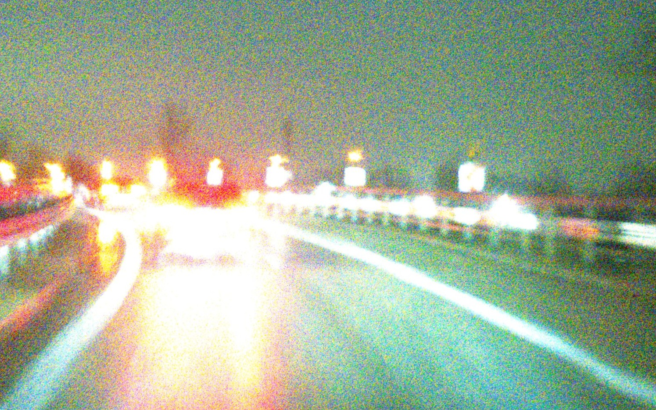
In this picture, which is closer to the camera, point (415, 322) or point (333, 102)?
point (415, 322)

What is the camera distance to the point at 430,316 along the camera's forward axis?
25.5ft

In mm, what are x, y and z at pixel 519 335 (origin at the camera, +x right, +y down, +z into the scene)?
(1877, 1216, 7088)

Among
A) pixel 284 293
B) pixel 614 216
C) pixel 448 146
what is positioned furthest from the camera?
pixel 448 146

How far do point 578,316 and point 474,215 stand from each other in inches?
349

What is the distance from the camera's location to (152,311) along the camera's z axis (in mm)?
7704

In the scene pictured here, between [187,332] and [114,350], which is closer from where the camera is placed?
[114,350]

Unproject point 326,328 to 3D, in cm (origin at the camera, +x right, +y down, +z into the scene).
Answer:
(-1, 117, 713)

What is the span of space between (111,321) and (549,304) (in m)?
5.01

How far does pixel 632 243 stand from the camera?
36.4 feet

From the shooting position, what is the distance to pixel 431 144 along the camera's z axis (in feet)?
58.8

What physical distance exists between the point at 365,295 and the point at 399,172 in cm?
1626

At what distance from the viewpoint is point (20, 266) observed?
10324 millimetres

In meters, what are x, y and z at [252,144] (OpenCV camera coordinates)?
(-3.43, -2.65, 32.23)

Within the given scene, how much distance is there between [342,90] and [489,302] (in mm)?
17041

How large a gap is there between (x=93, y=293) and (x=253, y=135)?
3107cm

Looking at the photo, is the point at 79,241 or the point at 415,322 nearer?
the point at 415,322

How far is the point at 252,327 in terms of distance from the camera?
7.00m

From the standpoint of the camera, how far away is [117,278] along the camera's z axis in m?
10.1

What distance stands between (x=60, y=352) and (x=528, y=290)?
6.20 m

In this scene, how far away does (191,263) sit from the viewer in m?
11.7

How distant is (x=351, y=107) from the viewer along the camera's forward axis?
2502cm

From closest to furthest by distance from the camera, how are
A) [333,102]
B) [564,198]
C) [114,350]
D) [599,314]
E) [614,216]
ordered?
1. [114,350]
2. [599,314]
3. [614,216]
4. [564,198]
5. [333,102]
